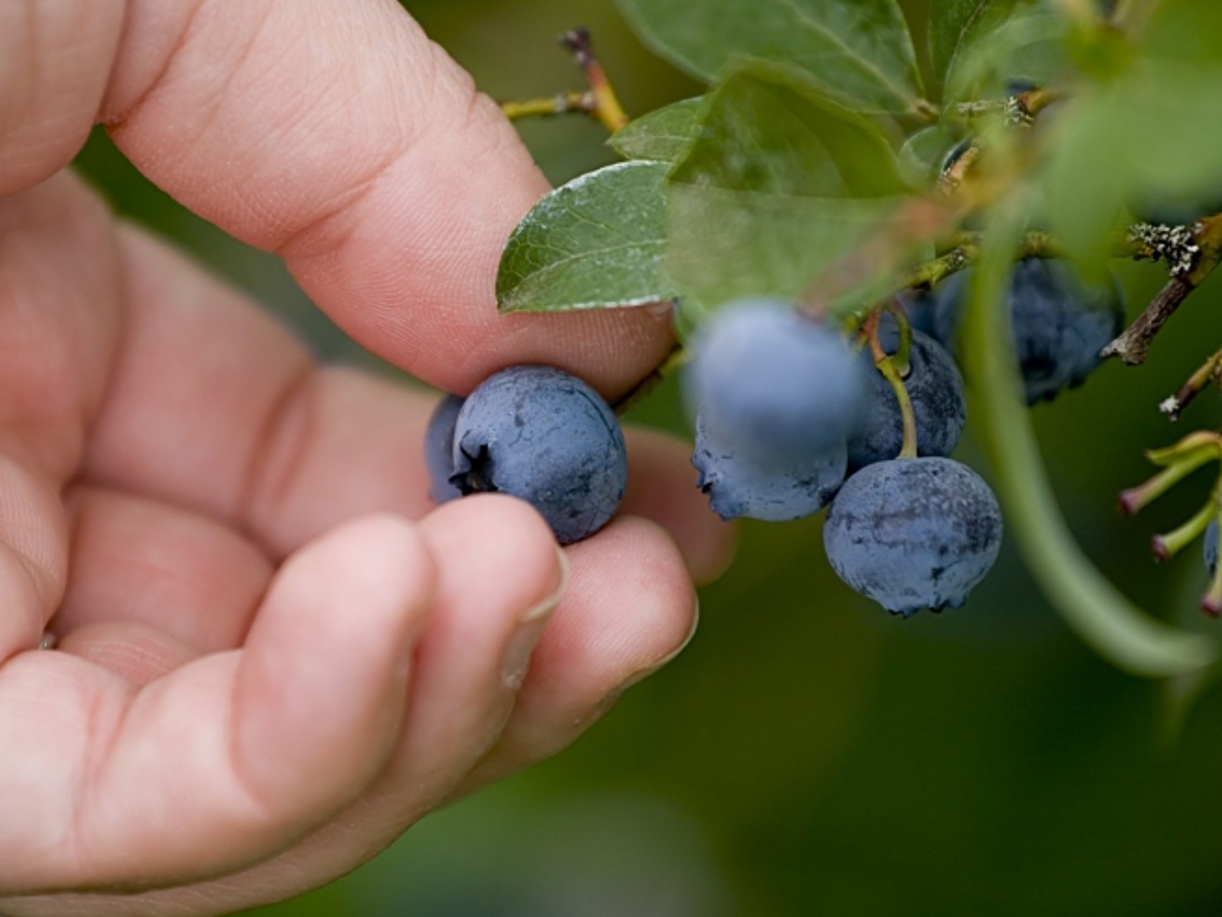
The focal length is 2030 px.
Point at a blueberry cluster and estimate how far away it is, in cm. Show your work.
Pixel: (842, 451)
Edges: (705, 328), (988, 571)
Apparent size = √((988 - 705)² + (571 - 328)²) = 373 px
Actual size ≈ 3.1 cm
Distance from the camera = focal length × actual size / apparent size = 2030 × 3.1 / 373 = 16.9 cm
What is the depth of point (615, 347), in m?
0.21
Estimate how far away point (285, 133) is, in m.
0.21
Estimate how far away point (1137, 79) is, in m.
0.12
